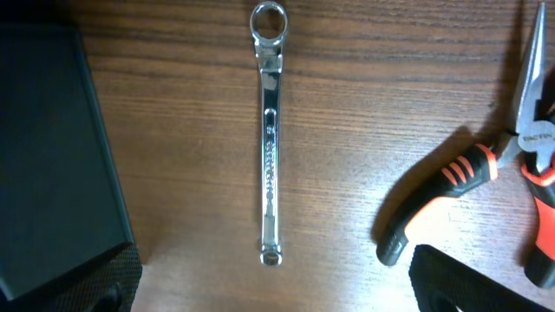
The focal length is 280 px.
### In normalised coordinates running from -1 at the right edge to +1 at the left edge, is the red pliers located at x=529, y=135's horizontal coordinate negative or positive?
negative

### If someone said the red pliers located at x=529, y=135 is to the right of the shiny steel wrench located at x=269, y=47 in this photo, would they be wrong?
no

